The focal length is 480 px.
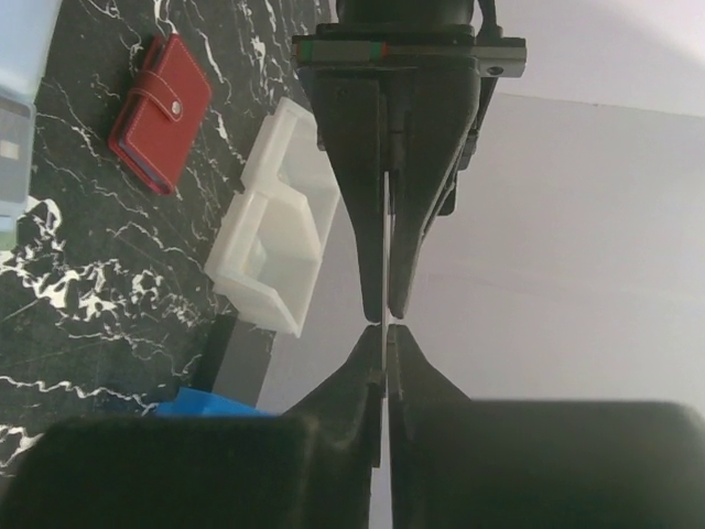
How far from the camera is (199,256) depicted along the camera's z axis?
0.508 metres

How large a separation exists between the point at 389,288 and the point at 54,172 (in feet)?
0.878

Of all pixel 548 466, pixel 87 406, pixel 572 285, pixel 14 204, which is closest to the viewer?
pixel 548 466

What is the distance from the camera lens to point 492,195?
2.799ft

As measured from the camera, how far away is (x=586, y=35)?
2.553ft

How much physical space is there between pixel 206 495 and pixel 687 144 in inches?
41.95

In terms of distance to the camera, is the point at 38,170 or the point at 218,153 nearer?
the point at 38,170

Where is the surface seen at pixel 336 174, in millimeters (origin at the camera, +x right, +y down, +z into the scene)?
(-5, -28, 152)

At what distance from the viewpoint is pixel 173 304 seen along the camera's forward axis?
0.475 m

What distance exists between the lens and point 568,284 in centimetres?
77.2

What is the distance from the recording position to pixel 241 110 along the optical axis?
54.8cm

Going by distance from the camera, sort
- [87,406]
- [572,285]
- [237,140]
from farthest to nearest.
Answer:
[572,285]
[237,140]
[87,406]

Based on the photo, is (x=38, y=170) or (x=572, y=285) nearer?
(x=38, y=170)

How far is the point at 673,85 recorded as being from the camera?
823 millimetres

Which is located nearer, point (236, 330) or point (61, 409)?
point (61, 409)

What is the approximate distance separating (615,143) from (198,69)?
0.778 m

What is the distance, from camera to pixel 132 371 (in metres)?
0.427

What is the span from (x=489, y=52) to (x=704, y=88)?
921mm

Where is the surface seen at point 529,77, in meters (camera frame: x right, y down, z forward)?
(0.338, -0.357, 0.888)

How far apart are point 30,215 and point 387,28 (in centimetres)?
25.7

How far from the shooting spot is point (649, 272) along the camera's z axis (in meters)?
0.766

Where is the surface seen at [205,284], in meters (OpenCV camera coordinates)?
(-0.158, 0.022, 0.532)

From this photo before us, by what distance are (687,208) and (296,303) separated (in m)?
0.706
